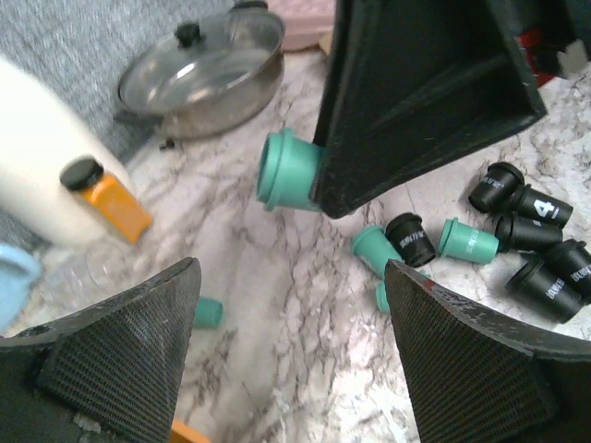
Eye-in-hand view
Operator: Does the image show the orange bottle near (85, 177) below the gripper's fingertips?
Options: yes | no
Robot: no
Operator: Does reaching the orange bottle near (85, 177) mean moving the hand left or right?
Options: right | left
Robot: left
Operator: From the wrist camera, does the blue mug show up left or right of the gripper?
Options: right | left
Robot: left
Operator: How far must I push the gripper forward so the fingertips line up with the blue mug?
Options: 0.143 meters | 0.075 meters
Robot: 0.143 meters
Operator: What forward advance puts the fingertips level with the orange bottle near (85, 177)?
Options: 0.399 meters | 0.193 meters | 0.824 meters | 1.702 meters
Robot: 0.193 meters
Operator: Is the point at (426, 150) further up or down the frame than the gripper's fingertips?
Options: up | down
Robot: up
